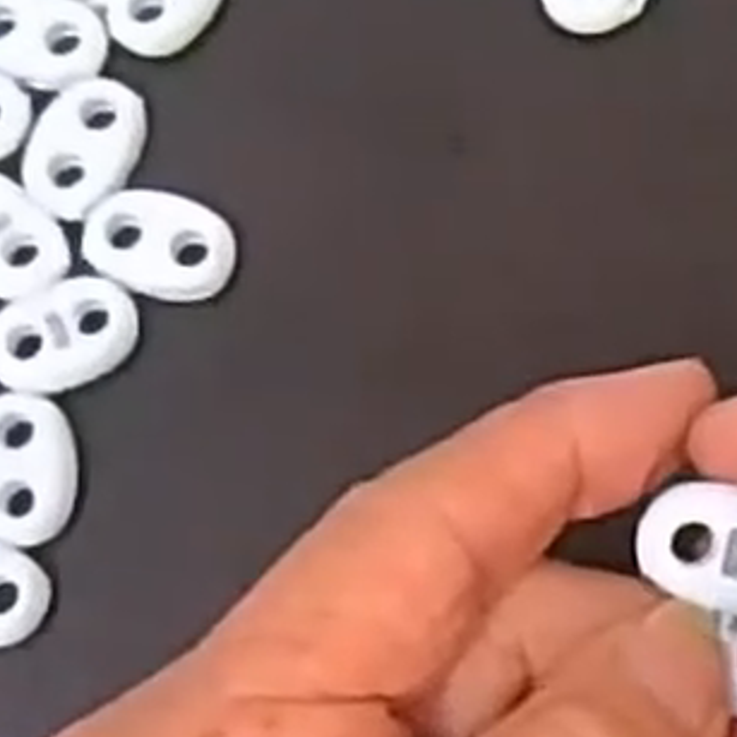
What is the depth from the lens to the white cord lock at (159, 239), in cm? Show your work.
Edges: (80, 246), (237, 246)
Physical span across the line of sight ≈ 2.4 cm
Apparent span = 237 − 80 = 157 px
Focal length ≈ 1830 px
Depth = focal length × physical span / apparent span = 1830 × 2.4 / 157 = 28.0 cm
